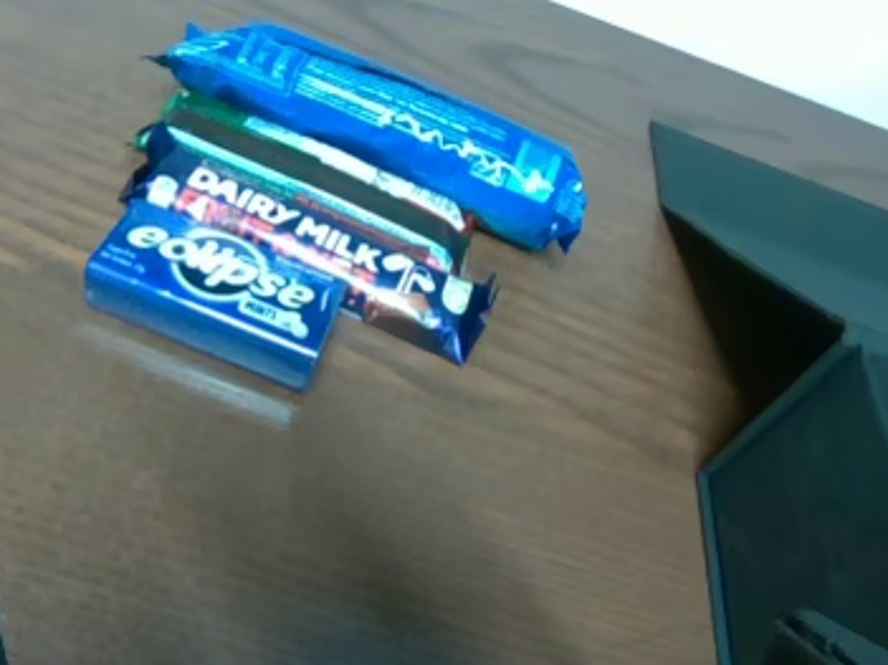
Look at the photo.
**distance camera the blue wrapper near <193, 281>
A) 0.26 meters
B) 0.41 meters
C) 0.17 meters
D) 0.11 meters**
A

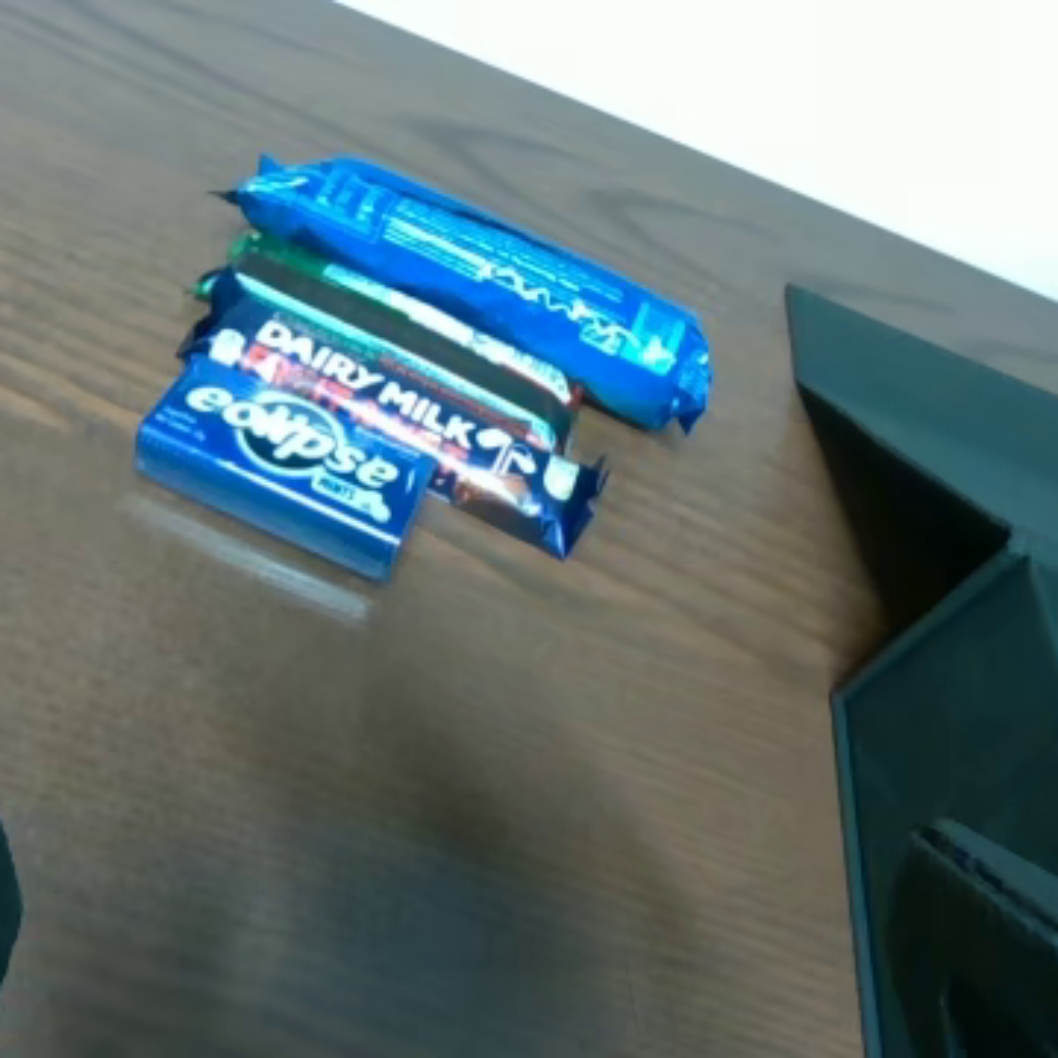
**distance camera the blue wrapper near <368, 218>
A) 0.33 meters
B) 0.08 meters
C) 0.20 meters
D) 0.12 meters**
A

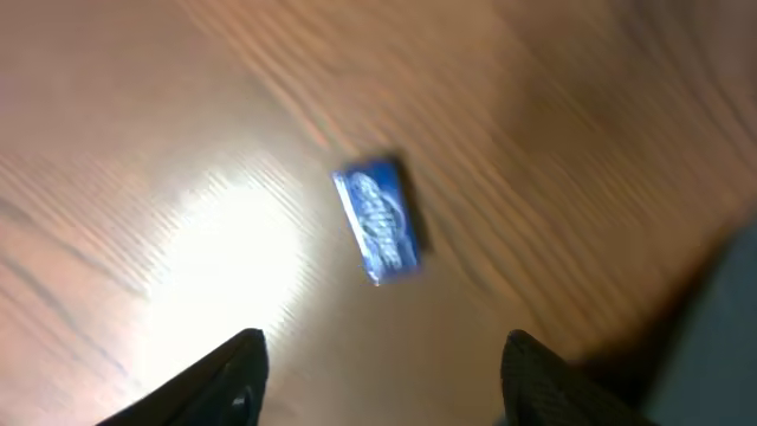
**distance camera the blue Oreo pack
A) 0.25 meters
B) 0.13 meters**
A

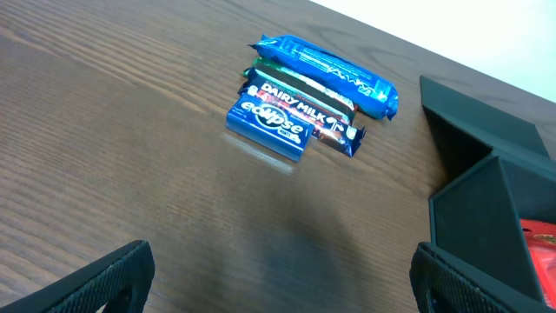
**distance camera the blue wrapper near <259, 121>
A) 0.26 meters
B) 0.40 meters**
A

